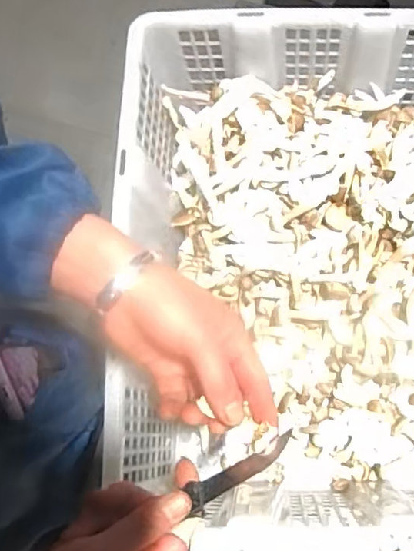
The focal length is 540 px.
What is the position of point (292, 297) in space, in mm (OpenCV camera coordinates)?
(93, 25, 567)

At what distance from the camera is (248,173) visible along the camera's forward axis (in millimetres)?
564

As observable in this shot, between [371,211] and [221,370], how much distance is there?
31.0 centimetres

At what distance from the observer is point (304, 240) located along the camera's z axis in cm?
57.3

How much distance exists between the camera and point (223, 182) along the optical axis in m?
0.571

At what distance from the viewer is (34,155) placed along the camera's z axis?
1.152 ft

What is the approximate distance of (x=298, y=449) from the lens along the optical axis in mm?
562

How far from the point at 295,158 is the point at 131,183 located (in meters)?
0.176

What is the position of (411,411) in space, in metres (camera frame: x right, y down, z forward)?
(0.223, 0.149, 0.547)

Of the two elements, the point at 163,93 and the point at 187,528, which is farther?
the point at 163,93

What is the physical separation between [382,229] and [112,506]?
1.232 ft

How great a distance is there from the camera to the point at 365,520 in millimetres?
527

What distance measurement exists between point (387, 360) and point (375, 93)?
0.289m

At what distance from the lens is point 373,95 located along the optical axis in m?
0.581

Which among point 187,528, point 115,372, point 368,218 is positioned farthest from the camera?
point 368,218

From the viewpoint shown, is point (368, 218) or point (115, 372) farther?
point (368, 218)

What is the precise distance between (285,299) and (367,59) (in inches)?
10.38

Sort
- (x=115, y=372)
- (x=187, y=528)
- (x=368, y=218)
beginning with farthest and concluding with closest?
(x=368, y=218), (x=115, y=372), (x=187, y=528)

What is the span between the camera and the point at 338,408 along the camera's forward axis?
1.814ft

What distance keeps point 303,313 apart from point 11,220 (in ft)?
1.103

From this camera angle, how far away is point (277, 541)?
0.542 m

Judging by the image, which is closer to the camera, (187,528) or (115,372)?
(187,528)

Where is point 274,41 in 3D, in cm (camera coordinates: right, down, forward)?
(7.2, -23.4, 56.1)
